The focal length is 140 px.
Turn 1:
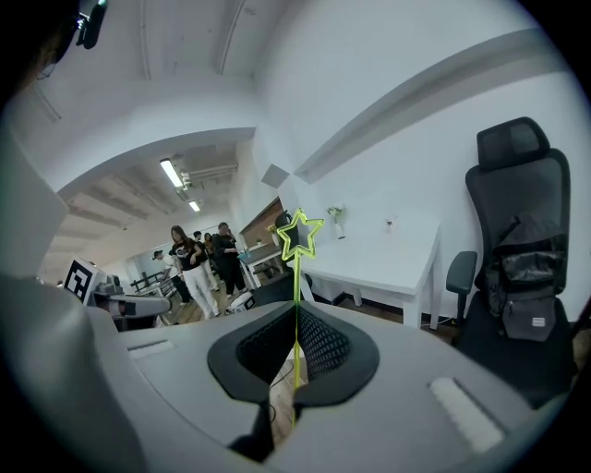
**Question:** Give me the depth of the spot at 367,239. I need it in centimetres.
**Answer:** 86 cm

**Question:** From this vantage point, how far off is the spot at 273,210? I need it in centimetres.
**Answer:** 227 cm

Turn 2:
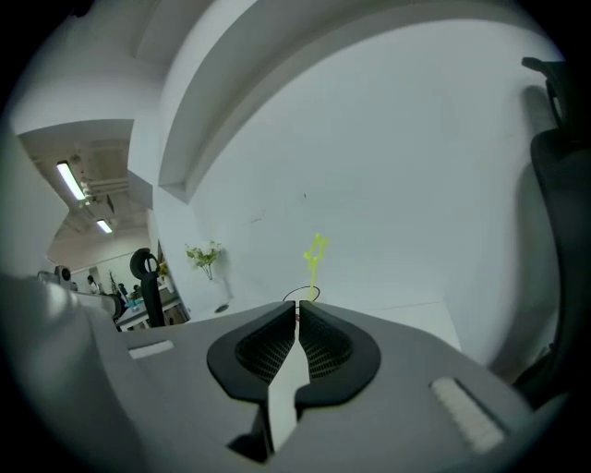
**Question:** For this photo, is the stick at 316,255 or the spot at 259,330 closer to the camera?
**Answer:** The spot at 259,330

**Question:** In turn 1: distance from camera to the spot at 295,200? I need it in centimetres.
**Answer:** 135 cm

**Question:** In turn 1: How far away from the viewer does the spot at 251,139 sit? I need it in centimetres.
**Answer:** 138 cm

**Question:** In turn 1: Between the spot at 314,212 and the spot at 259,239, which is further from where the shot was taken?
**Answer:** The spot at 259,239

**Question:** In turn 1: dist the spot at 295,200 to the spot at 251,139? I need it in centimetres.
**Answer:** 92 cm

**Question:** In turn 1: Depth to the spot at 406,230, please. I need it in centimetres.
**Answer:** 72 cm

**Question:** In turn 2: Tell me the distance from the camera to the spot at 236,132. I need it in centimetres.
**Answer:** 36 cm

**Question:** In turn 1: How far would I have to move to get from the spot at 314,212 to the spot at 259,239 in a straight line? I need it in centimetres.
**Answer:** 226 cm

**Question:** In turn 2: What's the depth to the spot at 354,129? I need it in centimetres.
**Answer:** 21 cm

